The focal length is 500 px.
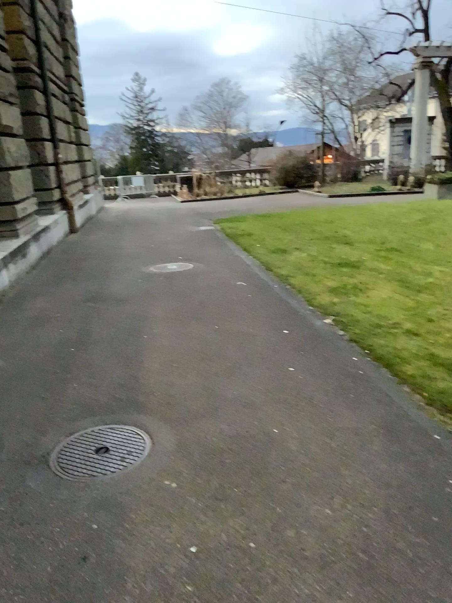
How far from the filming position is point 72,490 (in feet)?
7.92

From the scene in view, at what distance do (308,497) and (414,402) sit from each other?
1.15 m

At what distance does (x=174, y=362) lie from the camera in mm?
3869

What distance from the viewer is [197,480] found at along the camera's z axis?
244 cm

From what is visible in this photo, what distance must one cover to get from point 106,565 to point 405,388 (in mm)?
2154

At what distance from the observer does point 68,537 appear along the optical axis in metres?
2.10

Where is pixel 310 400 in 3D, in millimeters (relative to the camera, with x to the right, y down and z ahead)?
(545, 670, 3182)

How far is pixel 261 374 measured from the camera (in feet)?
11.8

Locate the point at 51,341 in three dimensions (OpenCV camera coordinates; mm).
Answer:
(-1524, 410, 4406)

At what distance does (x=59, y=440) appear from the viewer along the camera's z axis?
2842 mm

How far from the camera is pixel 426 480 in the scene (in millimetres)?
2344

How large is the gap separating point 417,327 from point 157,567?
3118 mm

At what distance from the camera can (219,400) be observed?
128 inches

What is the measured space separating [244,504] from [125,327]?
2760 millimetres

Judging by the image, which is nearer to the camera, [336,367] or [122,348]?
[336,367]

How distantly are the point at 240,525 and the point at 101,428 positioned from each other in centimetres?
117

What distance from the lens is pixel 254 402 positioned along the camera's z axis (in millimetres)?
3184

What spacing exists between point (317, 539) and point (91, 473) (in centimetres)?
118

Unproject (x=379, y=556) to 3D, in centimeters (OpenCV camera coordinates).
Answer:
(59, 100, 191)
